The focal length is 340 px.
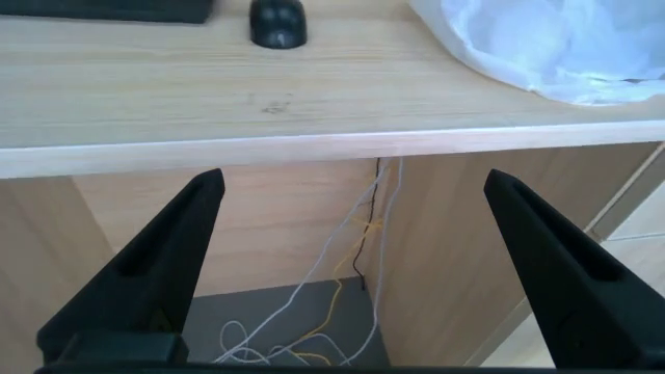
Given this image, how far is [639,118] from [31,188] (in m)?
0.843

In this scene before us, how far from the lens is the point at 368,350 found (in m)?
1.038

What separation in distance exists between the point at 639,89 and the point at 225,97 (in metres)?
0.276

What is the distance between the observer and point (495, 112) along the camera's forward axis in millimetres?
220

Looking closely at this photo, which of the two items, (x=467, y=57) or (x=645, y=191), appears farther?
(x=645, y=191)

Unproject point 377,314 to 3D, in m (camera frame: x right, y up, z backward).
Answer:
(0.142, -0.402, -1.097)

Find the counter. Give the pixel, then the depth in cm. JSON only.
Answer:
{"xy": [156, 99], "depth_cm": 20.9}

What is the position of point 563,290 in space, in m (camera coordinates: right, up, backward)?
(0.059, -0.026, -0.088)

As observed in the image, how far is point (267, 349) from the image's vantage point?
3.352 ft

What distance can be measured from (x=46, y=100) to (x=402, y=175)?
0.709 meters

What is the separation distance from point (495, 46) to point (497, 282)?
0.385 m

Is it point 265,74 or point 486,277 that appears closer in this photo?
point 265,74

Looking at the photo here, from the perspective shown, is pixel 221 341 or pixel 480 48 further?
pixel 221 341

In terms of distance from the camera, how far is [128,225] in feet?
2.819

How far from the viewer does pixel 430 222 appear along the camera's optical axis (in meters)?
0.704

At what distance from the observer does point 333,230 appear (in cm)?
101.6

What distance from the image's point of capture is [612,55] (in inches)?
8.90

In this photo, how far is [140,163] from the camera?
17.8cm
